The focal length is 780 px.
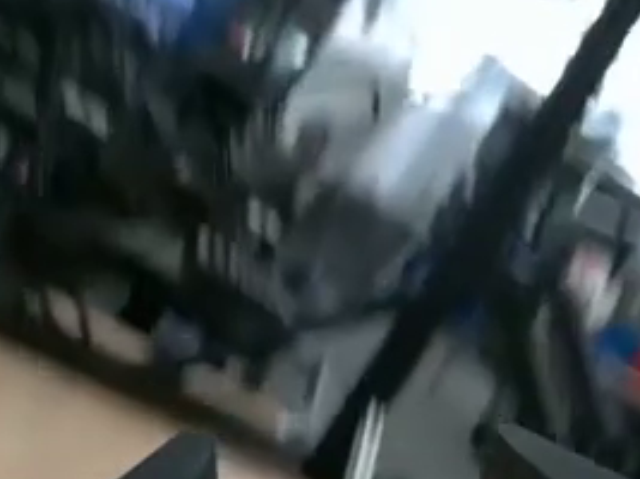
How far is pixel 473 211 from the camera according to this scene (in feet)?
2.441

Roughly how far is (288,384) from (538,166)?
0.403 m

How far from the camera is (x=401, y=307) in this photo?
75.1 cm

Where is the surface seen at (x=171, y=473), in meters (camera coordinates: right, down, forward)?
(-0.017, 0.027, 0.086)

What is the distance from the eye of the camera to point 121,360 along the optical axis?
2.354 ft

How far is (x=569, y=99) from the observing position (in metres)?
0.738

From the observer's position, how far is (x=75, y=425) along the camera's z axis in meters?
0.602

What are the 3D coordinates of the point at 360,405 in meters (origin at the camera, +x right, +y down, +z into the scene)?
(0.040, 0.165, 0.759)

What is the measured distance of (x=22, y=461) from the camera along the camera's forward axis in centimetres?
51.2

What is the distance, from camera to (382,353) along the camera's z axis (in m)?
0.756

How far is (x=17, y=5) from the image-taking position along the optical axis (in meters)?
1.065

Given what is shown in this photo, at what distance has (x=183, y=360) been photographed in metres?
0.723

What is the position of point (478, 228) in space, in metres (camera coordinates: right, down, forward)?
(0.147, -0.009, 0.744)

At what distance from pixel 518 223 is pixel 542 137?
8.1 centimetres
